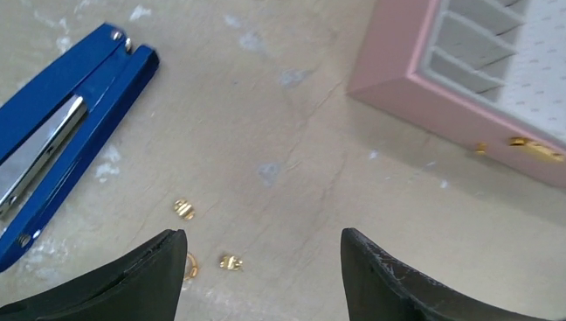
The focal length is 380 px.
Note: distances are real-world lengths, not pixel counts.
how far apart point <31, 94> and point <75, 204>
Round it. 7cm
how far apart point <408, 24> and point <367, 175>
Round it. 11cm
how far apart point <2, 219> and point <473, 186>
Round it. 34cm
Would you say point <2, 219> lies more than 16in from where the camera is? No
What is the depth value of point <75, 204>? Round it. 24cm
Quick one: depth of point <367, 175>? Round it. 29cm
